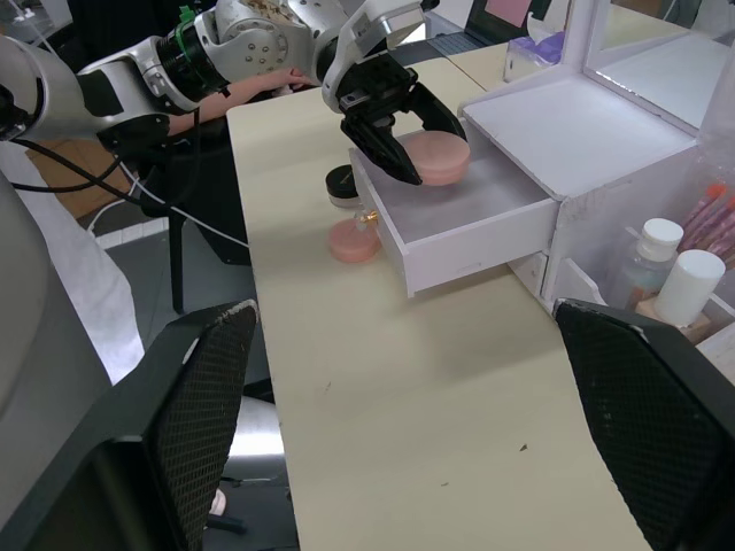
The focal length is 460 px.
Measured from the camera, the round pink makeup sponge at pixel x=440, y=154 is 354 mm away.
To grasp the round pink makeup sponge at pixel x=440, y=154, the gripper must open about 45 mm.
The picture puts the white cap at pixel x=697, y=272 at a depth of 252 mm.
